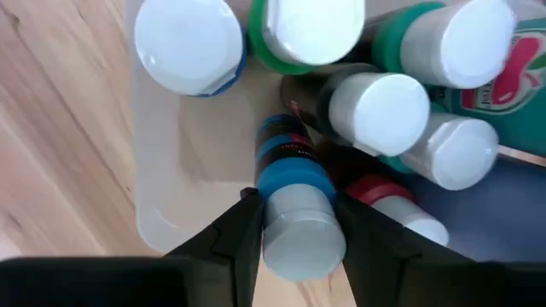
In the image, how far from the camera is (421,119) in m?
0.089

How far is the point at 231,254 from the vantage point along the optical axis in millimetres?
61

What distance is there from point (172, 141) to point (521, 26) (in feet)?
0.565

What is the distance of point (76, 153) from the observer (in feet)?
0.555

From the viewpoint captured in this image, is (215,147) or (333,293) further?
(333,293)

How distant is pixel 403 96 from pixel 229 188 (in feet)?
0.447

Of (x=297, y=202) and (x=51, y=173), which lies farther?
(x=51, y=173)

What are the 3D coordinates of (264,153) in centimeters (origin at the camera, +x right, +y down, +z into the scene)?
(-0.4, -0.1, 12.4)

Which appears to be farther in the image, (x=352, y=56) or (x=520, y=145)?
(x=352, y=56)

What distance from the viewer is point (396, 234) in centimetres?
7.0

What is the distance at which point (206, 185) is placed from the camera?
190 millimetres

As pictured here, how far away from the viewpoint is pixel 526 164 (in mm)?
90

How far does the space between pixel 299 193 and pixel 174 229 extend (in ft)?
0.446

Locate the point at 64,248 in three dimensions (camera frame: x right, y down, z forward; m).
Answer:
(-0.142, 0.063, 0.187)

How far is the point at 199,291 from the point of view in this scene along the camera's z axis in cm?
4.1

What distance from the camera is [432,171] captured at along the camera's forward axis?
0.316 feet

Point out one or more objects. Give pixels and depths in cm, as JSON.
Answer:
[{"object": "blue bottle", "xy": [293, 205], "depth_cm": 8.8}]

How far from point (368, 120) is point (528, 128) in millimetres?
49
